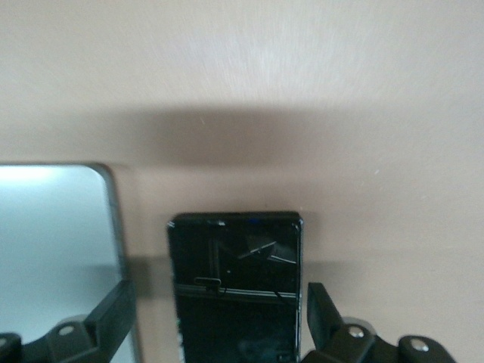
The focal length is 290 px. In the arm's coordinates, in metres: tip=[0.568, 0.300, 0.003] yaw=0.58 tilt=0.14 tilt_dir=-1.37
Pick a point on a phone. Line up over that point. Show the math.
Phone: pixel (236, 261)
Where the gripper would land: (224, 289)
Offset right in the picture ≈ 0.007 m
Offset up in the picture ≈ 0.023 m
Picture right, in the arm's axes = (cos(yaw), sin(yaw)) = (cos(0.58), sin(0.58)) = (0.836, 0.548)
Picture up, in the arm's axes = (-sin(yaw), cos(yaw)) = (-0.548, 0.836)
Move = offset right × picture right + offset up × picture up = 0.007 × (0.836, 0.548) + 0.023 × (-0.548, 0.836) = (-0.007, 0.023) m
Goal = tip + move = (0.568, 0.300) + (-0.007, 0.023) = (0.561, 0.323) m
Distance to move = √((-0.007)² + 0.023²) = 0.024 m
Lined up already (within 0.02 m)? 0.024 ≥ 0.02, so no
